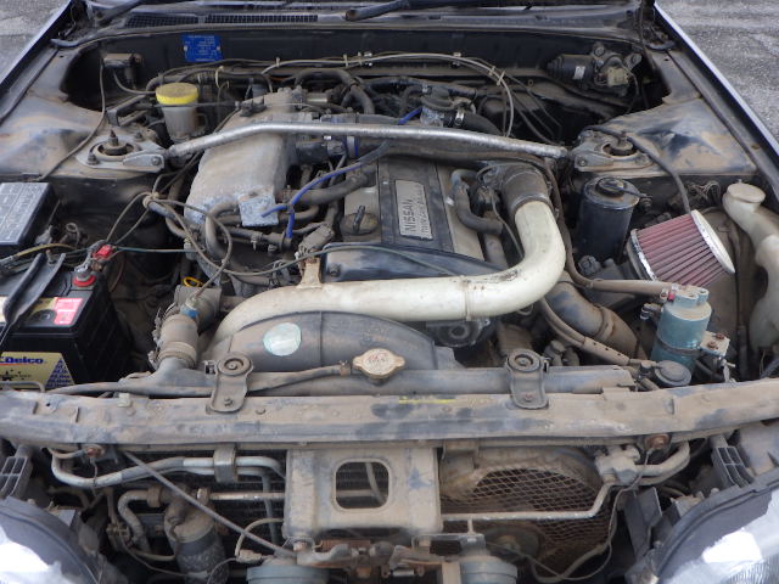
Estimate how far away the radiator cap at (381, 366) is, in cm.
89.5
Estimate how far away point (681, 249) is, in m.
1.055
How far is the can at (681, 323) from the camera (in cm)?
101.0
